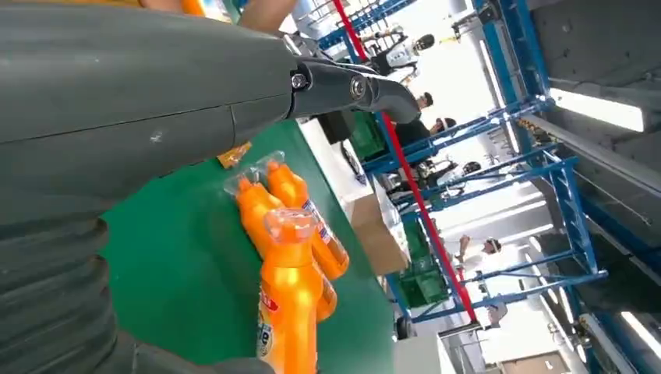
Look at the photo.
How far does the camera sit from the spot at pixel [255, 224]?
roughly 512 millimetres
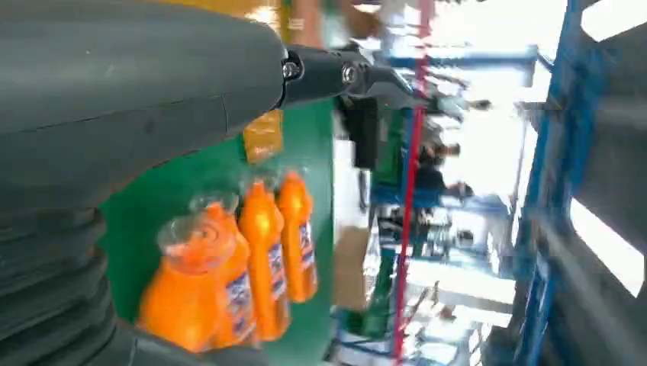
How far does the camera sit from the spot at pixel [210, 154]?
roughly 422 millimetres
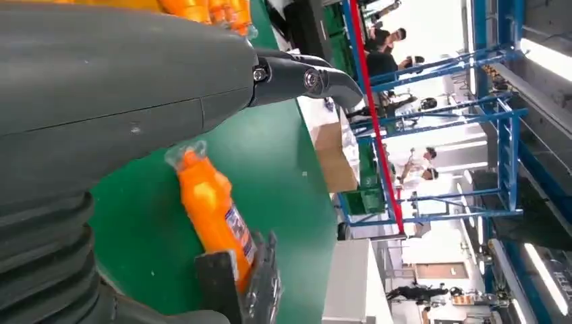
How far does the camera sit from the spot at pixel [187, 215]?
roughly 439 millimetres
